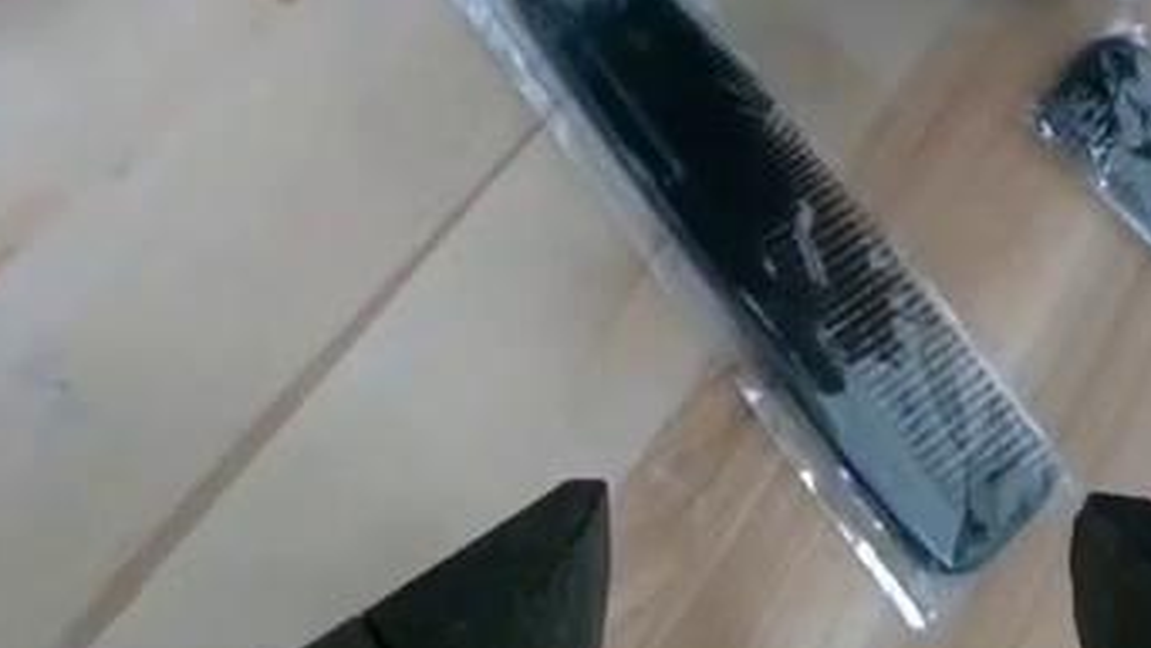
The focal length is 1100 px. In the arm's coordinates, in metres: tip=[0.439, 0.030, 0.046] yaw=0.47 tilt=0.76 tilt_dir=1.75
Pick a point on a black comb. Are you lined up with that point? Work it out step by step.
Black comb: at (859, 349)
Going straight down, the gripper lands at: (706, 598)
Gap right in the picture ≈ 0.024 m
Gap up in the picture ≈ 0.041 m
Picture right, in the arm's axes = (cos(yaw), sin(yaw)) = (cos(0.47), sin(0.47)) = (0.892, 0.453)
Picture up, in the arm's axes = (-sin(yaw), cos(yaw)) = (-0.453, 0.892)
Move = gap right * picture right + gap up * picture up = 0.024 * (0.892, 0.453) + 0.041 * (-0.453, 0.892) = (0.003, 0.047) m
Goal = tip + move = (0.439, 0.030) + (0.003, 0.047) = (0.442, 0.077) m
Distance to move = sqrt(0.003^2 + 0.047^2) = 0.047 m
Lined up (within 0.02 m)? 0.047 >= 0.02, so no
